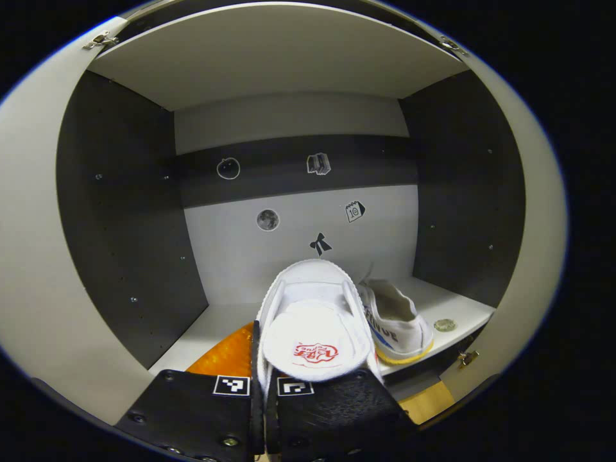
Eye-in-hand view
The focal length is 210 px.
Question: How much distance separates the camera from the surface at column 427, row 272? (Unit: cm)
Answer: roughly 39.7 centimetres

Question: Under 60 centimetres from the camera, the surface at column 380, row 287? Return a boolean.
Answer: true

Question: Less than 6 centimetres between the lens and the surface at column 117, row 299? Return a boolean.
Answer: false

Question: How far does the surface at column 255, row 120 sit from the surface at column 117, row 299? (Unit: cm)
Answer: roughly 37.5 centimetres

Question: Tell me which of the surface at column 113, row 206 and the surface at column 255, row 120 is more distant from the lens.
Answer: the surface at column 255, row 120

Question: Distance from camera to the surface at column 188, row 185: does it exceed 20 centimetres? Return a boolean.
Answer: true

Question: please estimate depth for the surface at column 192, row 173
(Unit: cm)
Answer: roughly 31.6 centimetres

Question: Let me check the distance from the surface at column 188, row 185 to the surface at column 380, row 287. (Unit: cm)
Answer: roughly 36.9 centimetres

